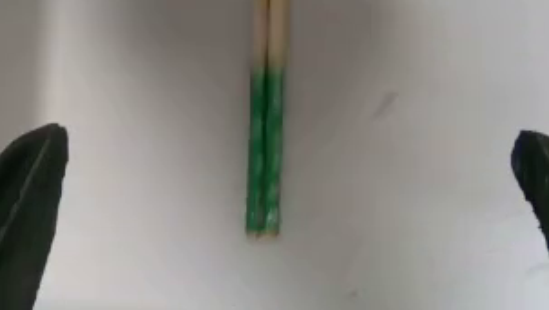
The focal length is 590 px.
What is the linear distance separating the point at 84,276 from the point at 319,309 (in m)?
0.106

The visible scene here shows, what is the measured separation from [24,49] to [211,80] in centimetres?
7.8

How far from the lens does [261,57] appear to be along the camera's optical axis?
0.257m

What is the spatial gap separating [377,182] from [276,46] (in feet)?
0.239

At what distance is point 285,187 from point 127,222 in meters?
0.072

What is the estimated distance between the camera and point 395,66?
0.258m

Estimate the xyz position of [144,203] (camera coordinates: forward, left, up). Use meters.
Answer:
(0.261, 0.058, -0.022)

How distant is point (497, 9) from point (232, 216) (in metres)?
0.145

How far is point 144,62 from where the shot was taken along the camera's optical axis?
261 millimetres

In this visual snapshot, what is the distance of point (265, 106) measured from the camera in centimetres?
25.6

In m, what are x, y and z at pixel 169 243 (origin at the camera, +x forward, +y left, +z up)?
(0.261, 0.047, -0.039)

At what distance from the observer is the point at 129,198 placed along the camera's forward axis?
0.261m

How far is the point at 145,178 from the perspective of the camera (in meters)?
0.261

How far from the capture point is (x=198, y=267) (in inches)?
10.24

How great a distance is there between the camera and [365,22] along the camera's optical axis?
259 millimetres

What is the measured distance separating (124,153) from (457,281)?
15.4 cm

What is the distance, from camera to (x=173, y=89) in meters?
0.261

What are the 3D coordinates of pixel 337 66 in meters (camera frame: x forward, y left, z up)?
(0.259, -0.027, 0.038)
